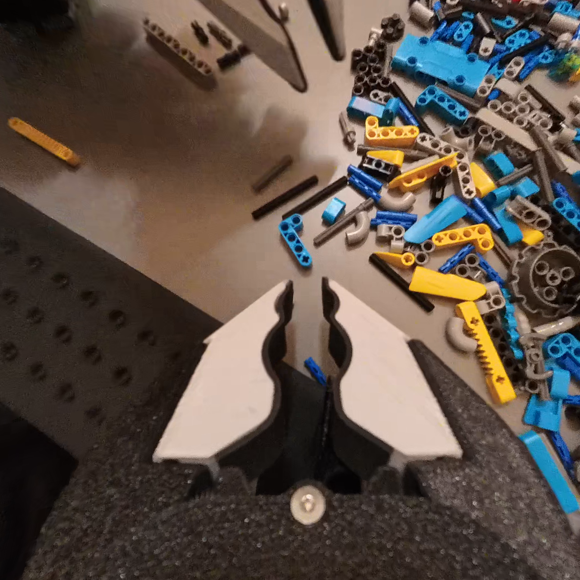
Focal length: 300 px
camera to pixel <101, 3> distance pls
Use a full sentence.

From where the picture was taken, pixel <101, 3> is about 25.7 cm away.

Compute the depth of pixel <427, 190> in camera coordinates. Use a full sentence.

The camera sees pixel <427, 190> at a depth of 18.4 cm.

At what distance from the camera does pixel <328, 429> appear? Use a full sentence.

From the lens, pixel <328, 429> is about 14.1 cm away.

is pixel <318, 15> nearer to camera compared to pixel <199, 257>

Yes.

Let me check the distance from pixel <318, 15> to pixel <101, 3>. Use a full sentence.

From pixel <318, 15> to pixel <101, 3> it is 21.0 cm.

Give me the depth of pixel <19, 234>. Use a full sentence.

Looking through the camera, pixel <19, 234> is about 19.6 cm away.

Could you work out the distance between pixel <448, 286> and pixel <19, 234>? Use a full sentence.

A string stretched from pixel <448, 286> to pixel <19, 234> would measure 25.3 cm.

